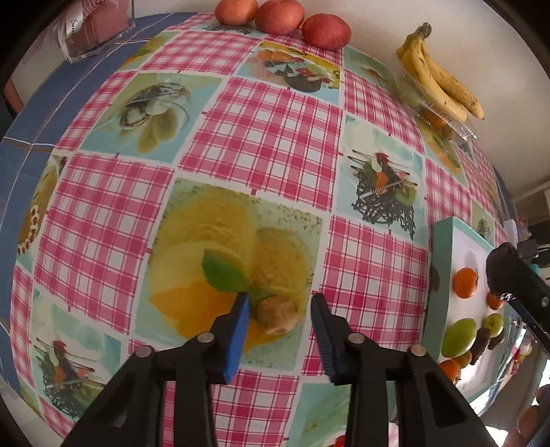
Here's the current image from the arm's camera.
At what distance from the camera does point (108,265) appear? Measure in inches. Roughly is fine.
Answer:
4
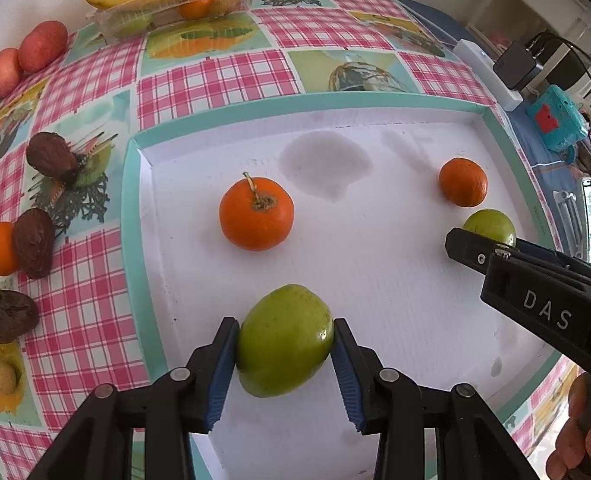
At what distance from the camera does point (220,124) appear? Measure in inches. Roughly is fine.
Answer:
5
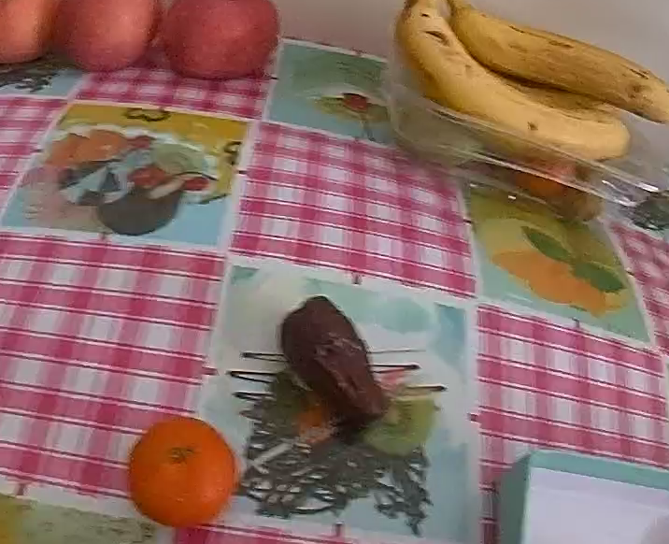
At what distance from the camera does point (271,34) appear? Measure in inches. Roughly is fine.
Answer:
15
